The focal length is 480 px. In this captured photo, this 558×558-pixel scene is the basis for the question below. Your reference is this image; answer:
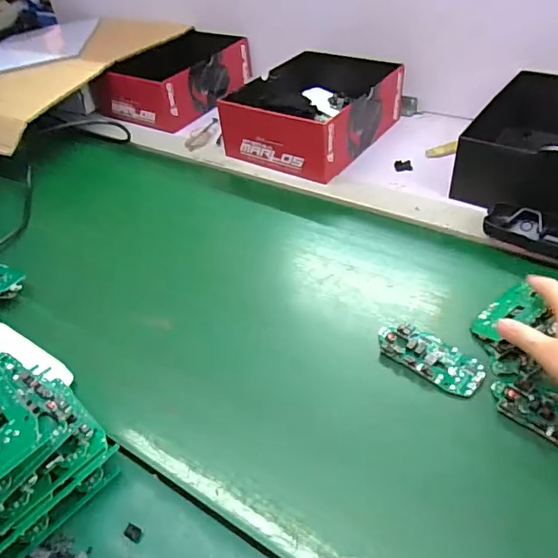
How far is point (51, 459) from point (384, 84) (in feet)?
2.109

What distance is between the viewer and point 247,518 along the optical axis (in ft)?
1.175

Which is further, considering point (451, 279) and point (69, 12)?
point (69, 12)

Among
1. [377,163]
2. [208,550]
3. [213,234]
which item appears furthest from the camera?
[377,163]

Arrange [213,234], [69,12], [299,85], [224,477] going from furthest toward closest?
1. [69,12]
2. [299,85]
3. [213,234]
4. [224,477]

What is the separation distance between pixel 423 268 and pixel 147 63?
0.672m

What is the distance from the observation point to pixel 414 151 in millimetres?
720

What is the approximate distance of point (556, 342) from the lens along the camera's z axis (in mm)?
373

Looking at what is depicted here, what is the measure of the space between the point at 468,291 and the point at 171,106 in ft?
1.895

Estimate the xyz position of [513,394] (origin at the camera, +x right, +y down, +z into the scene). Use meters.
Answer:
(0.195, 0.096, 0.399)

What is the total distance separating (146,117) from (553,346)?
738mm

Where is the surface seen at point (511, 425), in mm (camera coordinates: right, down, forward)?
(190, 120, 393)

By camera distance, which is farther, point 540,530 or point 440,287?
point 440,287

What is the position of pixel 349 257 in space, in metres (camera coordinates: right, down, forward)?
(0.083, -0.026, 0.567)

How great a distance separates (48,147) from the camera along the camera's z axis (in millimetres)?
816

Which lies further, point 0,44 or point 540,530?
point 0,44

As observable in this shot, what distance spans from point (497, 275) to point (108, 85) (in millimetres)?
735

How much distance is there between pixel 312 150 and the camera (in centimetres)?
64.6

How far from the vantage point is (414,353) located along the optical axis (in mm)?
447

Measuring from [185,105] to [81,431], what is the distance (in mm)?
629

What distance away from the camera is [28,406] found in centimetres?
36.8

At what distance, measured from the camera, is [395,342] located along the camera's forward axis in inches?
17.96

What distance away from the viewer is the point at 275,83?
790mm
